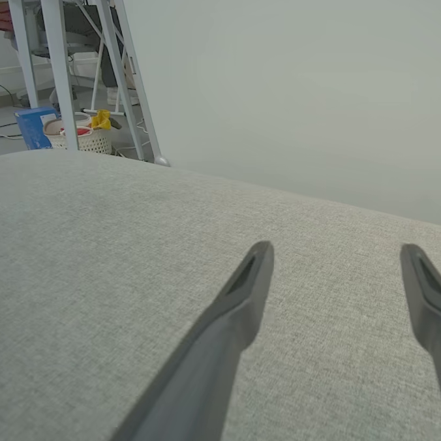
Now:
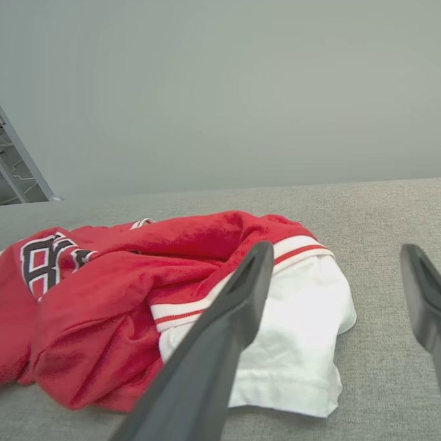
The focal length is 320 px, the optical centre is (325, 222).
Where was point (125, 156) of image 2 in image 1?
[235, 134]
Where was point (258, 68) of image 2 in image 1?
[413, 64]
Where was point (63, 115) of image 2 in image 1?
[188, 77]
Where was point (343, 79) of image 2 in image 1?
out of view
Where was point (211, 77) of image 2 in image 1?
[352, 65]
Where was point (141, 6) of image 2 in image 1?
out of view
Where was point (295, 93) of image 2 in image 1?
out of view
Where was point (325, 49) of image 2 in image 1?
out of view
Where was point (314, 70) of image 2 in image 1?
out of view
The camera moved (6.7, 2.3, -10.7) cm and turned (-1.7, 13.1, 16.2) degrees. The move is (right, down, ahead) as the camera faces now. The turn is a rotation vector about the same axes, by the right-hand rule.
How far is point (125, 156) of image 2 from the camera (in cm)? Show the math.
Same point in image 1: (235, 134)
Lens distortion: small
Without the rotation = (235, 134) rotated by (1.7, -13.1, -16.2) degrees = (123, 157)
Disparity in x = 123 - 125 = -2 px, too small to triangulate
Depth by eye ≈ 65.5 cm
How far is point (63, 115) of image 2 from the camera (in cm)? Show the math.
Same point in image 1: (188, 77)
Lens distortion: too large to triangulate
Depth by eye ≈ 61.8 cm
